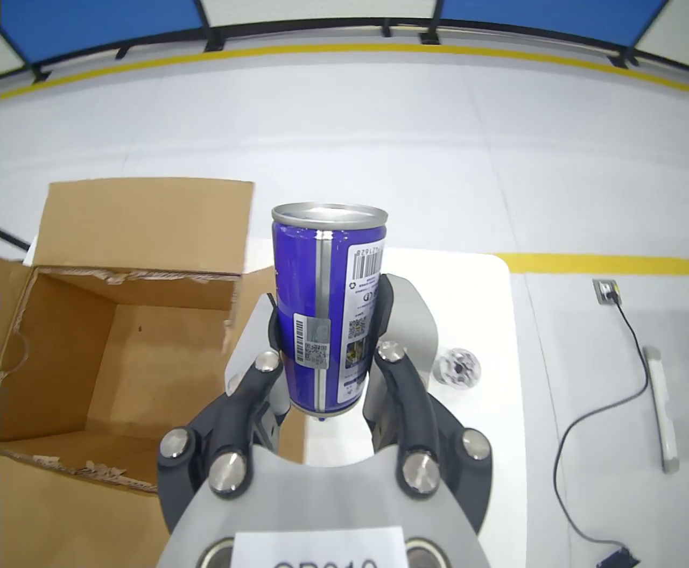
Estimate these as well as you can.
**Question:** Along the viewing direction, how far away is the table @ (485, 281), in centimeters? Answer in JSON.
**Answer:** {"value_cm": 46}

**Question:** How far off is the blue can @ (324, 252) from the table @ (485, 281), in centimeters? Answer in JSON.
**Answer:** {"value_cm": 47}

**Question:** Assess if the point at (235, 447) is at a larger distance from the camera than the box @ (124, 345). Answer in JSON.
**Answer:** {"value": false}

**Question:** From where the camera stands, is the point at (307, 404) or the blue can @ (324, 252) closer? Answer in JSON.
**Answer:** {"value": "blue can @ (324, 252)"}

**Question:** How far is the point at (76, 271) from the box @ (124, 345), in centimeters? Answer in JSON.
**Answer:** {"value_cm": 16}

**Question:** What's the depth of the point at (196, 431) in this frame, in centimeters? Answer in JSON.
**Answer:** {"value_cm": 7}

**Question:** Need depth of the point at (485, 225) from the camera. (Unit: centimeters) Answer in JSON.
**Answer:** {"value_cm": 119}

